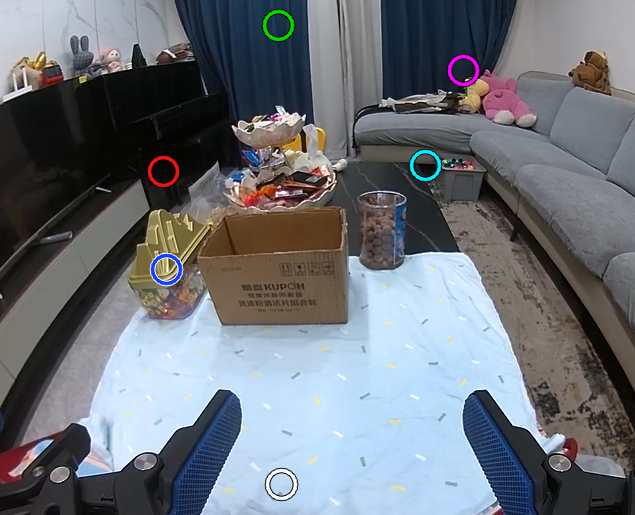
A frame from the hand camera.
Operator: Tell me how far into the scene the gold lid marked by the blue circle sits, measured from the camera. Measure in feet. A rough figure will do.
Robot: About 2 ft from the camera.
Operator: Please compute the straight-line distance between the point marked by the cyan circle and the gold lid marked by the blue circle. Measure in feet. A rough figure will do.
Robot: Looks like 6 ft.
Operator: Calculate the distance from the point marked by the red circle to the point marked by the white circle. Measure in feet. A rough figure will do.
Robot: About 7 ft, straight-line.
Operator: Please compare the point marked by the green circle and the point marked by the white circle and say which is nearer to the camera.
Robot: I'd say the point marked by the white circle.
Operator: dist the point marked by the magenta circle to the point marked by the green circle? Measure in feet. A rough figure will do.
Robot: approx 5 ft
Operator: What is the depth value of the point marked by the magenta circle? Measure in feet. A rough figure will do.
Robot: The depth is 8 ft.
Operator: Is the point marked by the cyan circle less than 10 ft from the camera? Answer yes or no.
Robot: yes
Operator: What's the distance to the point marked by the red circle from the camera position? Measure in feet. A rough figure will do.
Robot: Looks like 7 ft.
